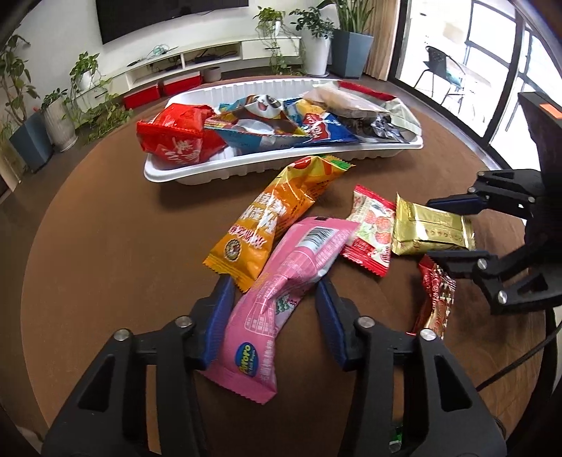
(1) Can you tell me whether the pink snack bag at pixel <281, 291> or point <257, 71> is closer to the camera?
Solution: the pink snack bag at pixel <281, 291>
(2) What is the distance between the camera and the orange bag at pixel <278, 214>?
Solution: approximately 13.1 cm
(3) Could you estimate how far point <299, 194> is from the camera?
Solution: approximately 14.2 cm
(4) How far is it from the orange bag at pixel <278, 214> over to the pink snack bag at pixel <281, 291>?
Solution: approximately 4.9 cm
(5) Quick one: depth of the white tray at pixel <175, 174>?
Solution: approximately 13.9 cm
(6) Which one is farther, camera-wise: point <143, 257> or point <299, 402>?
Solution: point <143, 257>
